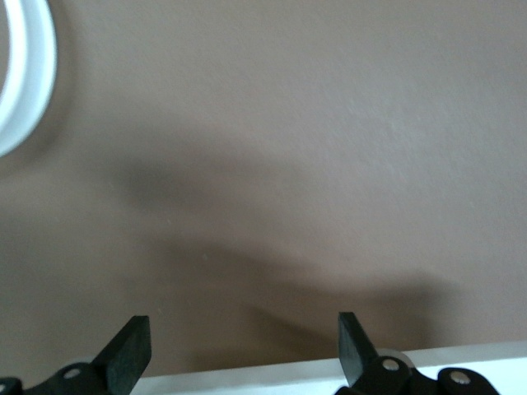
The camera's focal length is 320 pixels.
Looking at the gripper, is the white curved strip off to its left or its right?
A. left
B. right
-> A
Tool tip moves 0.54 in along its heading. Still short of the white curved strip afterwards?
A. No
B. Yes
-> B
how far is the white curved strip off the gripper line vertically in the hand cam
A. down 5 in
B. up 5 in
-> B
